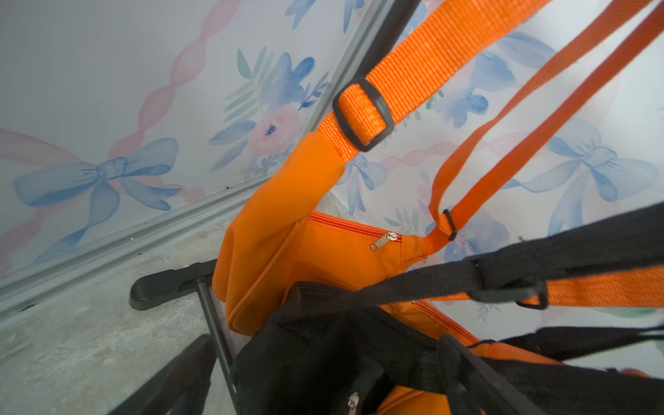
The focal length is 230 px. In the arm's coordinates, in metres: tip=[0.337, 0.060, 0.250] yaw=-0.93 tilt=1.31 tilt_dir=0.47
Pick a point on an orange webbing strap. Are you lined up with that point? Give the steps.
Orange webbing strap: pixel (441, 45)
Spot straight below the gripper: (204, 414)
Gap right in the image ≈ -0.009 m, ignoring height (the point only appears right of the landing spot because of the viewpoint)
Gap up in the image ≈ 0.067 m
Image right, in the arm's axes = (cos(yaw), sin(yaw)) = (cos(-0.93), sin(-0.93)) = (0.598, -0.802)
Image up, in the arm's axes = (-sin(yaw), cos(yaw)) = (0.802, 0.598)
Move = gap right · image right + gap up · image up = -0.009 · (0.598, -0.802) + 0.067 · (0.802, 0.598) = (0.048, 0.047) m
New position = tip + move = (0.337, 0.060) + (0.048, 0.047) = (0.385, 0.107) m
Distance to move = √(0.048² + 0.047²) = 0.067 m
Lined up (within 0.02 m)? 0.067 ≥ 0.02, so no
